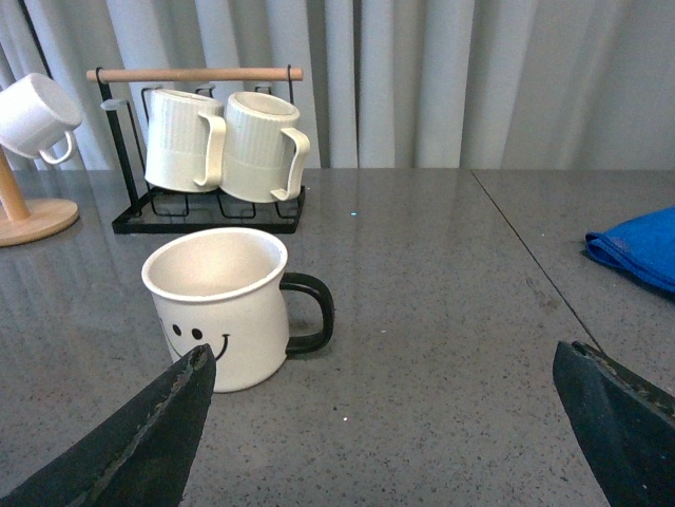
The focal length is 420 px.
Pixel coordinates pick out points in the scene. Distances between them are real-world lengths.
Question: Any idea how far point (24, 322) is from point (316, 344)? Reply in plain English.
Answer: Roughly 26.1 cm.

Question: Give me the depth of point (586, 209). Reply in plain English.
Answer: The camera is 56.7 cm from point (586, 209).

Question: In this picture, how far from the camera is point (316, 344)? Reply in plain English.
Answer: Somewhere near 31.3 cm.

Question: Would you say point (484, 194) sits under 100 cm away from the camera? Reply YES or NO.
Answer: YES.

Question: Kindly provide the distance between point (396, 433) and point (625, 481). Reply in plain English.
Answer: They're about 20.0 cm apart.

